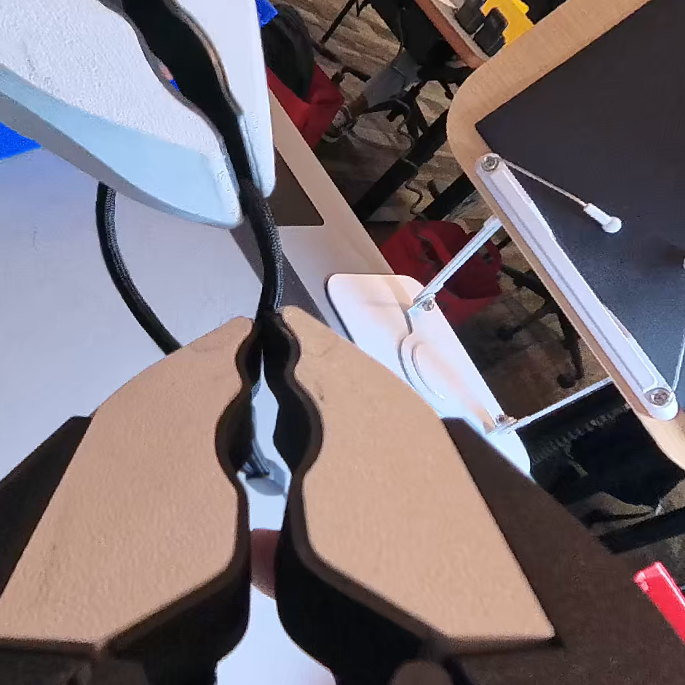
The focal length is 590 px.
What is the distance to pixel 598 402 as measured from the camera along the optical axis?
133.5 centimetres

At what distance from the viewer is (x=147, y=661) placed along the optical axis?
6.3cm

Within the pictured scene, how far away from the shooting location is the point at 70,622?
0.200ft

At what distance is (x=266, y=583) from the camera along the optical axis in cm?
30.7

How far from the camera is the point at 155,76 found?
106mm

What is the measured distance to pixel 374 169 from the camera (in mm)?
2724

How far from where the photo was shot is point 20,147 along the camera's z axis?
349mm

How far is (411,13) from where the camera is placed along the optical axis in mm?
1720

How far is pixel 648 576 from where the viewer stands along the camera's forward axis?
396 mm

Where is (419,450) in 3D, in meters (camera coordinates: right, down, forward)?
(0.011, 0.016, 0.090)
